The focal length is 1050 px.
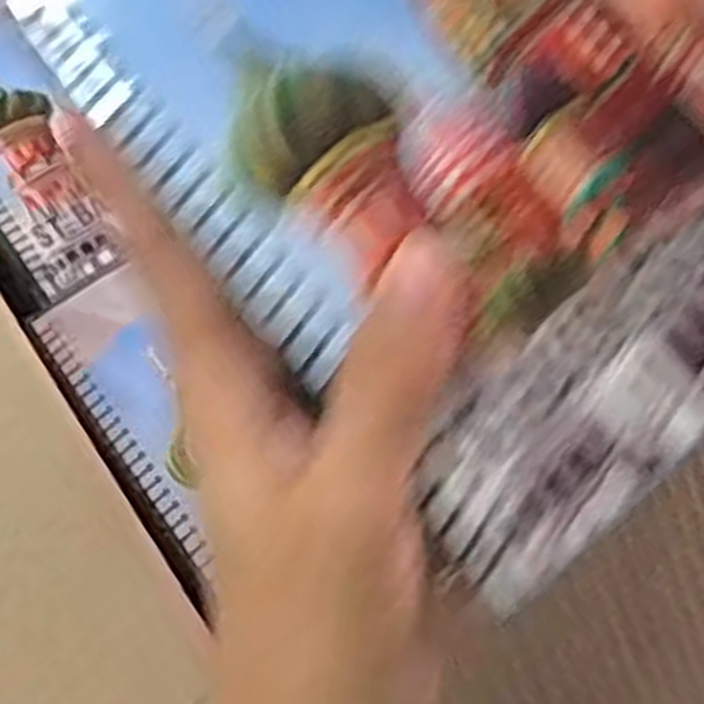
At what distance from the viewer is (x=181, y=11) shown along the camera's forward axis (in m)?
0.234

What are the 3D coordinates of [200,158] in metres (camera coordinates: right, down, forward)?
(-0.032, -0.042, 0.225)

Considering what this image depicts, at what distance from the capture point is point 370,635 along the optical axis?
0.204m

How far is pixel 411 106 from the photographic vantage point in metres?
0.225

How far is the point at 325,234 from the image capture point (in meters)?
0.221

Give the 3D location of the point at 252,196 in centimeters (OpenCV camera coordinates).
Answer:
(-2.1, -3.3, 22.3)

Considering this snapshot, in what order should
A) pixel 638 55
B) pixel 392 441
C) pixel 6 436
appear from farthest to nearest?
pixel 6 436 > pixel 638 55 > pixel 392 441

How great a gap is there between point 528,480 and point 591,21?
0.335ft

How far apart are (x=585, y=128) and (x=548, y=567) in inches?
3.64

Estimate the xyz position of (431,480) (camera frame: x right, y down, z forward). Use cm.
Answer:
(1.6, 2.5, 21.1)

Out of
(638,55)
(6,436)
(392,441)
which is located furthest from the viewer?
(6,436)

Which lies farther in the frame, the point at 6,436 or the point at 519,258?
the point at 6,436

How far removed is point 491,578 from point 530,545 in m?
0.010

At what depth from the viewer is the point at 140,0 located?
0.773ft

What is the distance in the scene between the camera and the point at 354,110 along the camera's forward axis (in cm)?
22.5

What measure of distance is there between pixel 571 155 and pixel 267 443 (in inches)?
3.50

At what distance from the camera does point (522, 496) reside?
0.212 meters

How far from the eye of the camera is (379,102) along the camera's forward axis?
22.5 cm

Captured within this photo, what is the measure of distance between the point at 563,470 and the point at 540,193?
0.058 metres

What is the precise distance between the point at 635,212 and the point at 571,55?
0.038 m

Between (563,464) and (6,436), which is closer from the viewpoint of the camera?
(563,464)

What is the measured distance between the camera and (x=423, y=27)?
0.228 metres

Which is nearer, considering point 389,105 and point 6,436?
point 389,105
